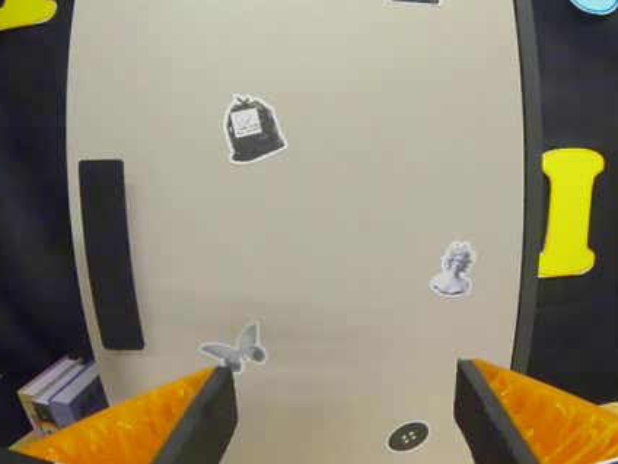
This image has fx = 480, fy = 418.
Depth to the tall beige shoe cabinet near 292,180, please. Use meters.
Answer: 0.275 m or so.
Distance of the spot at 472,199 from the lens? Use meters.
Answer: 0.306 m or so.
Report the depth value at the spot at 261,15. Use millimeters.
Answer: It's 252 mm away.
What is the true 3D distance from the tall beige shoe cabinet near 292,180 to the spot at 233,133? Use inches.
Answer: Approximately 1.8 in.
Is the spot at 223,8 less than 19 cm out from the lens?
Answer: No.
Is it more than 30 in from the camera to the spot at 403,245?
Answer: No.
